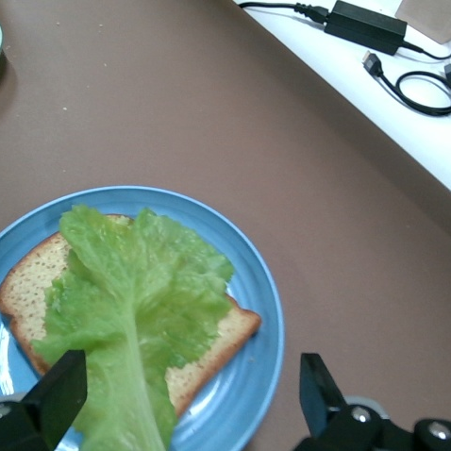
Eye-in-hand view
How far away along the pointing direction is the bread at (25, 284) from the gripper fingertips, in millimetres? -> Approx. 62 mm
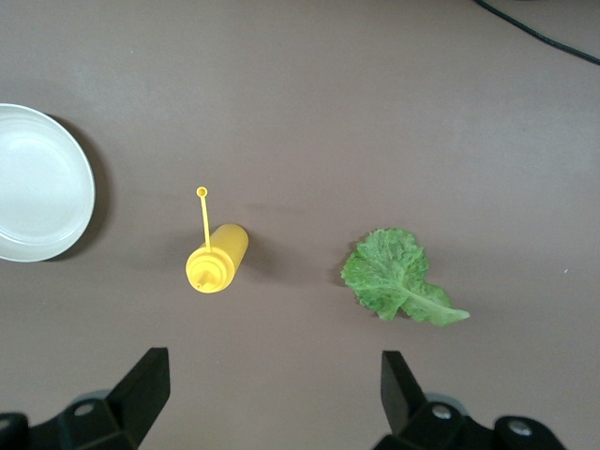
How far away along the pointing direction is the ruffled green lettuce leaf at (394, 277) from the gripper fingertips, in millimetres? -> Approx. 311 mm
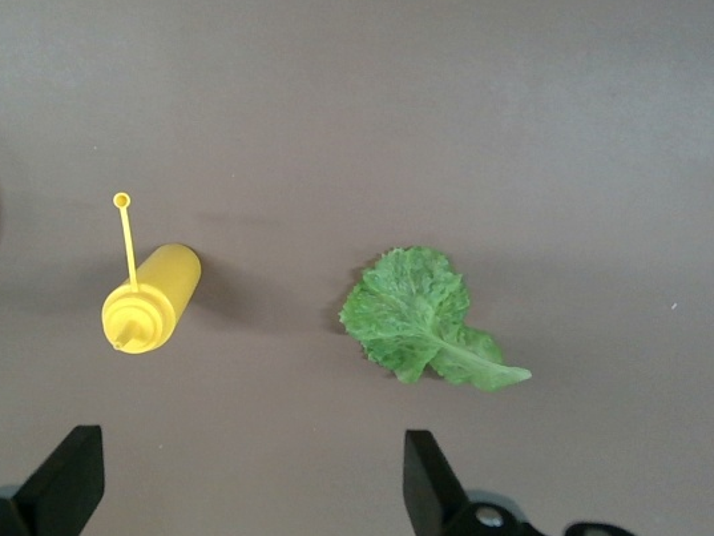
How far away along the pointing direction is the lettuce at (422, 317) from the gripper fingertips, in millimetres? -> Approx. 287 mm
